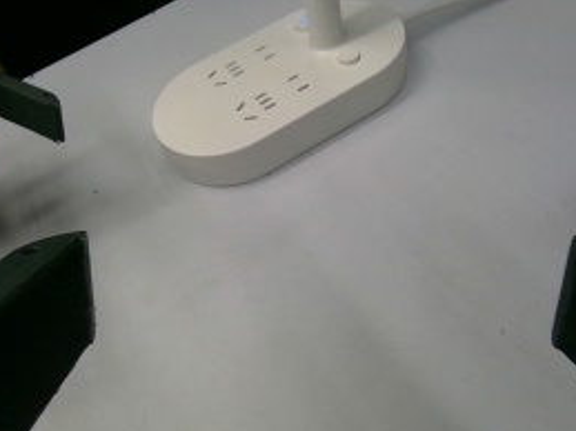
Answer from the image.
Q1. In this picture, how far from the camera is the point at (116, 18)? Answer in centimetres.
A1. 51.2cm

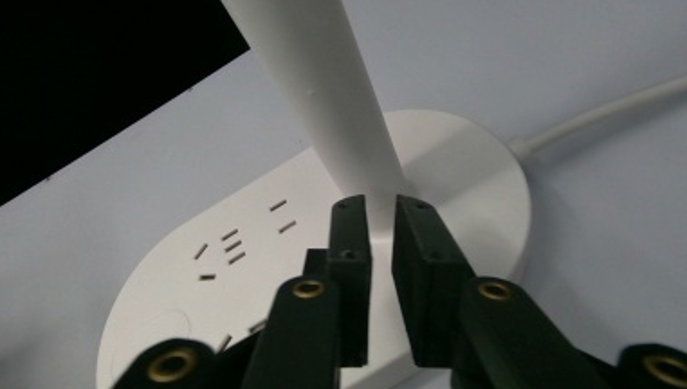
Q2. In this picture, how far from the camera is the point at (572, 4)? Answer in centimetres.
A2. 22.4cm

